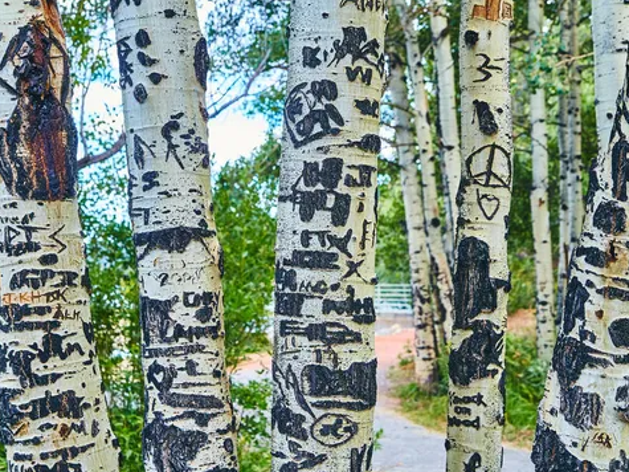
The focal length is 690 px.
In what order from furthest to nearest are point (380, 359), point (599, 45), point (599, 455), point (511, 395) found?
point (380, 359)
point (511, 395)
point (599, 45)
point (599, 455)

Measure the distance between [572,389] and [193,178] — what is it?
1.24 metres

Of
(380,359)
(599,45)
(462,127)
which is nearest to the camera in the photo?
(462,127)

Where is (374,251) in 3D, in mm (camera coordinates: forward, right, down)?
(1926, 167, 43)

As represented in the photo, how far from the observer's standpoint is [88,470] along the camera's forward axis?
190 centimetres

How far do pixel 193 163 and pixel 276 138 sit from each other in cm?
891

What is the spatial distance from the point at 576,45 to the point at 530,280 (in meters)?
9.01

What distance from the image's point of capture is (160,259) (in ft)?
6.74

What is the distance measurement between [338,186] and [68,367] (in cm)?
89

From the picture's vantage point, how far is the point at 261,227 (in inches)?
216

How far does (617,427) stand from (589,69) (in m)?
12.0

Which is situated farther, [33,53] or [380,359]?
[380,359]

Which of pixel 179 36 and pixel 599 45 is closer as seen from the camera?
pixel 179 36

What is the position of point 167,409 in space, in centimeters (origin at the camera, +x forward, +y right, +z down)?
(203, -44, 51)

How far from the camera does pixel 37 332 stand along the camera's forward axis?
6.04 ft

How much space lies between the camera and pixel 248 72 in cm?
758

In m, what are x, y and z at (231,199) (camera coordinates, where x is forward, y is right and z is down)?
(5.72, -0.70, -0.30)

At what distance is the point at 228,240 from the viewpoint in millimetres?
5338

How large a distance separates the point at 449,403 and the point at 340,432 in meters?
1.00

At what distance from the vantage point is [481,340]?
267 centimetres

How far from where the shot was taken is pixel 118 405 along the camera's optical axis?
5.13m

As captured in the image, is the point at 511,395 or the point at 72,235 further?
the point at 511,395

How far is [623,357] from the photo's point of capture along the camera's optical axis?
68.8 inches
